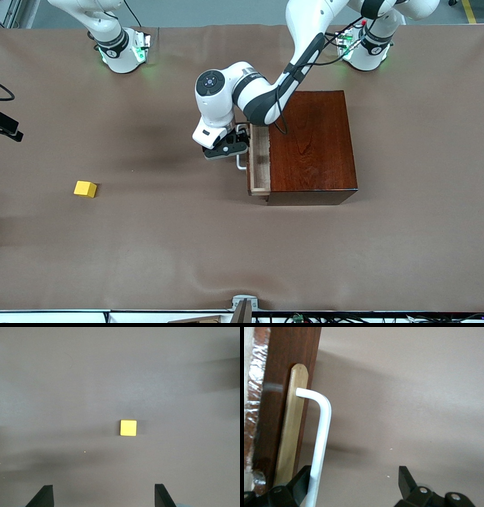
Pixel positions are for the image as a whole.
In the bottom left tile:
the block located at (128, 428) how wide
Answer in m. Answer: My estimate is 0.055 m.
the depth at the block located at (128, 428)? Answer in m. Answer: Maybe 0.546 m.
